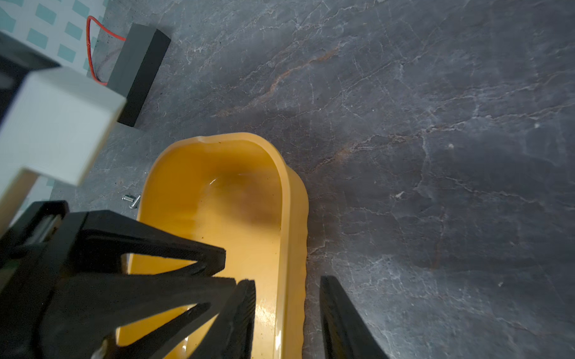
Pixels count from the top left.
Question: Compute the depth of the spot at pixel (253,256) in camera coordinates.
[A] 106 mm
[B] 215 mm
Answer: [B]

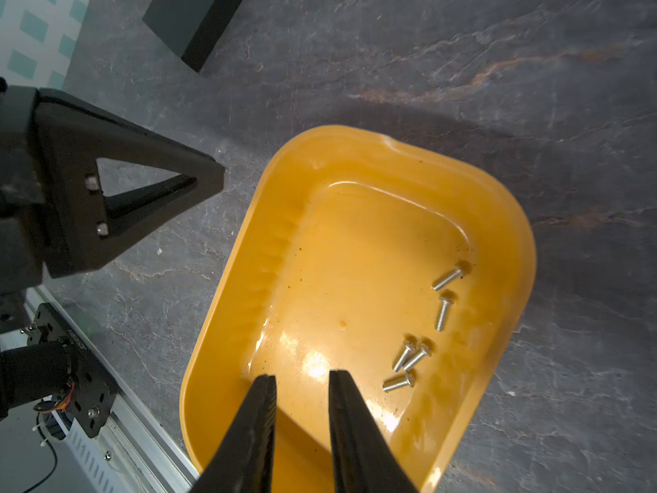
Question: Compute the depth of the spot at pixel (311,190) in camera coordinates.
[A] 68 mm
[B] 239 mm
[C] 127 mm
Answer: [B]

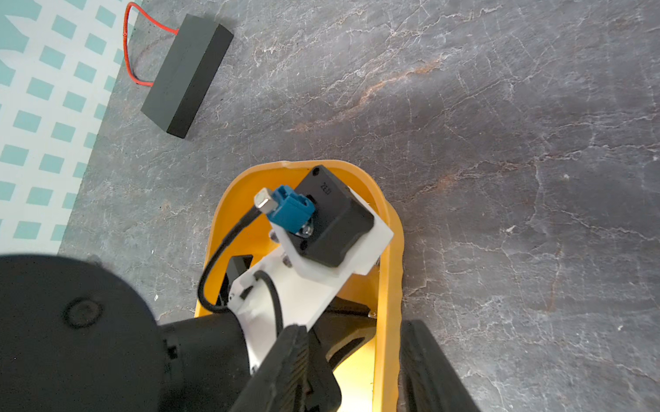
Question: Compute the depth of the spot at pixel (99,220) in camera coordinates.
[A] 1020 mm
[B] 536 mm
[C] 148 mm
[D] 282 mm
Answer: [B]

